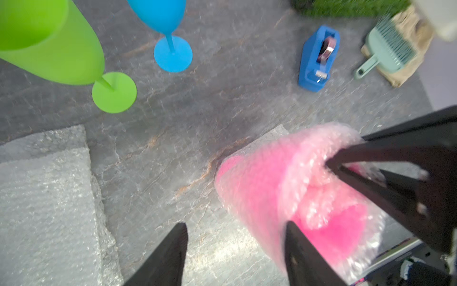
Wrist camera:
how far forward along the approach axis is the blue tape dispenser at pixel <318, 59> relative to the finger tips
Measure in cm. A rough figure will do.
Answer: Looks like 31 cm.
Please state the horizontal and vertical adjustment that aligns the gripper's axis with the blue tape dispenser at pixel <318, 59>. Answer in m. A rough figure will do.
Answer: Move the gripper 0.19 m right and 0.08 m up.
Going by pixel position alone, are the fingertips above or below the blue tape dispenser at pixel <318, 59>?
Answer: The fingertips appear below the blue tape dispenser at pixel <318, 59> in the image.
